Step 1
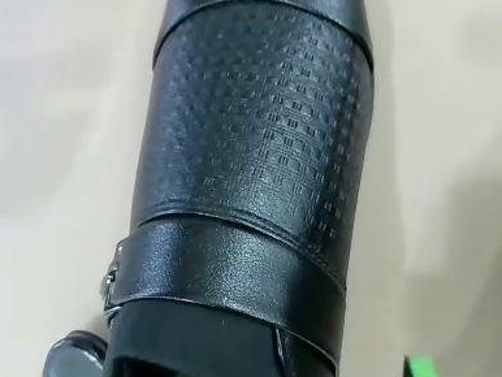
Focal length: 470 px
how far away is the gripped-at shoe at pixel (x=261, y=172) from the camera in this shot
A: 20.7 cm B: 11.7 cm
B
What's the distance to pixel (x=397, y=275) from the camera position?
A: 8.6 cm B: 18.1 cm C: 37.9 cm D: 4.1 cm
B
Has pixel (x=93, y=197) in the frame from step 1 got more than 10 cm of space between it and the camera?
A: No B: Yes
B
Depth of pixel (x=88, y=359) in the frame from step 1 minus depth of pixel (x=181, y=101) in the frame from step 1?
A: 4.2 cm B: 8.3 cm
B
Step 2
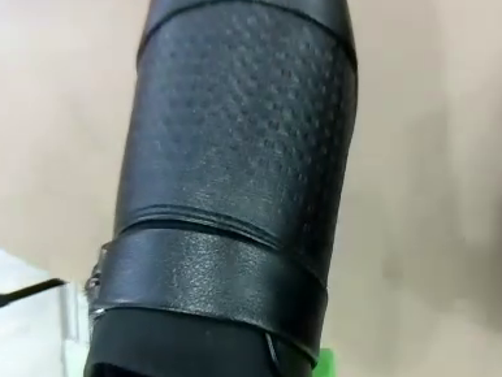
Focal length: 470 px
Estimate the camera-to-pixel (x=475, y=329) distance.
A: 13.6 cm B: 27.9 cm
B
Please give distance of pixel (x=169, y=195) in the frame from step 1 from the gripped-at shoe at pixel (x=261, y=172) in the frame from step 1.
2.4 cm
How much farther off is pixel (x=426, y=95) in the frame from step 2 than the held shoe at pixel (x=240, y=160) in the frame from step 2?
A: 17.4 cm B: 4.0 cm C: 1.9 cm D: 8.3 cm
A
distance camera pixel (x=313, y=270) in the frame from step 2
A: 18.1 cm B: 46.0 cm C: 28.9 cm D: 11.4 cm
D
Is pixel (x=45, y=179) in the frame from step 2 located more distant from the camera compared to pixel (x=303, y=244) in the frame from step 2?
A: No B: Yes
B
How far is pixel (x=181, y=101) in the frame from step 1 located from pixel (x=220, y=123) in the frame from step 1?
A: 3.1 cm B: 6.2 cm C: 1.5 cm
C
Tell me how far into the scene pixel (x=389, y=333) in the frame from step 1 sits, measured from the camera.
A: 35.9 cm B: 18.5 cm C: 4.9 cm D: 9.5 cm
B
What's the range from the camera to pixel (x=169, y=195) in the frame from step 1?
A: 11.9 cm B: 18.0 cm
A
